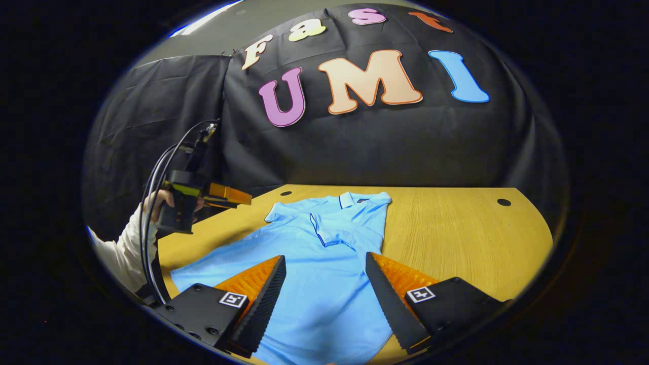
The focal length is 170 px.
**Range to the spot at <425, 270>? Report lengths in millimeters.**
Approx. 190 mm

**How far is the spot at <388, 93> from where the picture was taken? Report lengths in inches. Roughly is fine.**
Approx. 18 in

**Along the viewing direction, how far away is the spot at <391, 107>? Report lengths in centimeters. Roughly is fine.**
Approx. 47 cm

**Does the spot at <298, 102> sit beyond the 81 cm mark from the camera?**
No

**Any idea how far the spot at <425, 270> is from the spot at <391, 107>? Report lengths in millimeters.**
Approx. 555 mm

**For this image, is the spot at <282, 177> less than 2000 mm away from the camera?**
Yes

